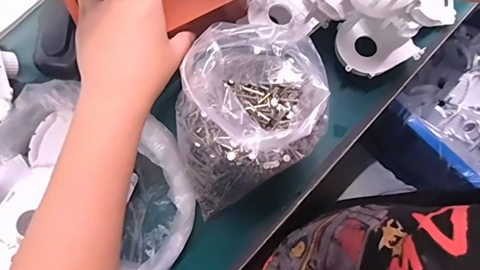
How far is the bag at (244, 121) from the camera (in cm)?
32.3
